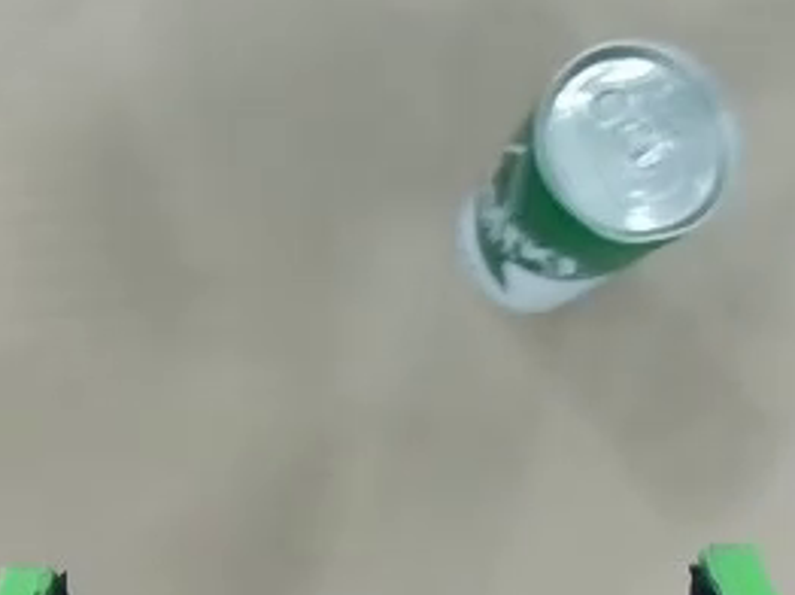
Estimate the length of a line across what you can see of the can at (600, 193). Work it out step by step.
Real size ≈ 4.6 cm
Edges: (544, 96), (637, 256)
Size in pixels = sqrt((637 - 544)^2 + (256 - 96)^2) = 185 px
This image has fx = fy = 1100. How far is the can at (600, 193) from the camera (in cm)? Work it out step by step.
Depth = focal length * real size / size in pixels = 1100 * 4.6 / 185 = 27.4 cm
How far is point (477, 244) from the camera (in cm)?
37.9
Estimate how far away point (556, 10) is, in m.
0.41
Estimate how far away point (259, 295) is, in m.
0.39
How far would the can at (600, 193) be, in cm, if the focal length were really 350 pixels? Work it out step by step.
Depth = focal length * real size / size in pixels = 350 * 4.6 / 185 = 8.7 cm
